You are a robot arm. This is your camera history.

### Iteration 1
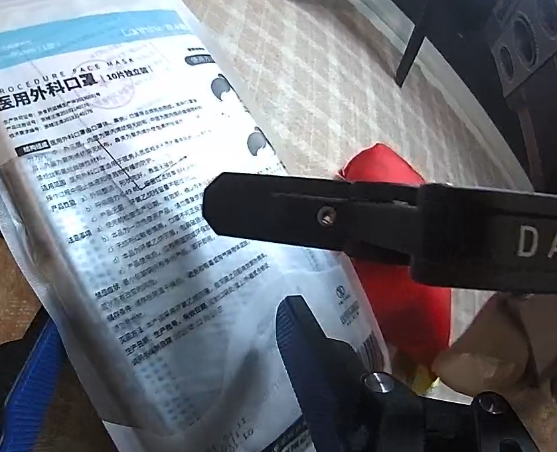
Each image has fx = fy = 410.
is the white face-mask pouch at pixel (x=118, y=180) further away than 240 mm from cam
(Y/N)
N.

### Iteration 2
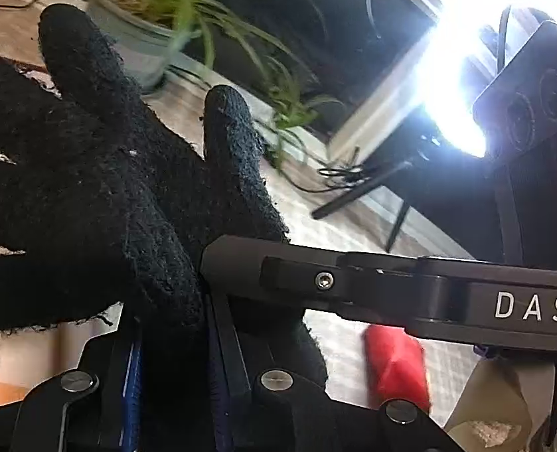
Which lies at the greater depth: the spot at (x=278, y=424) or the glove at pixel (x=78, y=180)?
glove at pixel (x=78, y=180)

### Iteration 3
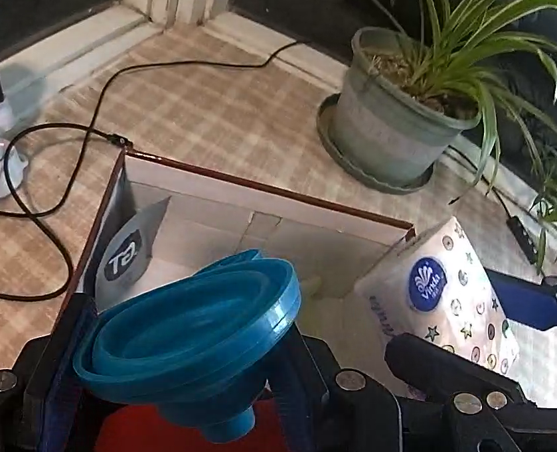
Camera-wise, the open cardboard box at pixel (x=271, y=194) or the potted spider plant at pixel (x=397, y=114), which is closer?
open cardboard box
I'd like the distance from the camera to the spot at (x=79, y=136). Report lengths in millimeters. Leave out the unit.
337
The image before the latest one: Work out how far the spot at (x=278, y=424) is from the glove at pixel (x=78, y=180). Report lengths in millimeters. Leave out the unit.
80
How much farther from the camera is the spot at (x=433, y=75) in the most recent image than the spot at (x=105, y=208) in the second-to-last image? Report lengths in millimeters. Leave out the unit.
278
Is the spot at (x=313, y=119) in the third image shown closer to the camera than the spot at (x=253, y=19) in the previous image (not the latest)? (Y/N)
Y.
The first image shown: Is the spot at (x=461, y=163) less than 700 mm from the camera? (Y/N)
Y.
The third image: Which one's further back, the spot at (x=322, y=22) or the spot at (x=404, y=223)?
spot at (x=322, y=22)
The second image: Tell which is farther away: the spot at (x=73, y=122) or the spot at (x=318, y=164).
spot at (x=318, y=164)
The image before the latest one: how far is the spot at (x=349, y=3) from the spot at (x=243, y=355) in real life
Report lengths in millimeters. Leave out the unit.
583
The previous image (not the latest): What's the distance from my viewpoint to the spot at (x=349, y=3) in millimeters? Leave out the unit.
538
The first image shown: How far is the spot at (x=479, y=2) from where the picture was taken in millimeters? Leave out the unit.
454
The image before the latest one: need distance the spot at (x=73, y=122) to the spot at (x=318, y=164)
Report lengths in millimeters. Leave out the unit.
608
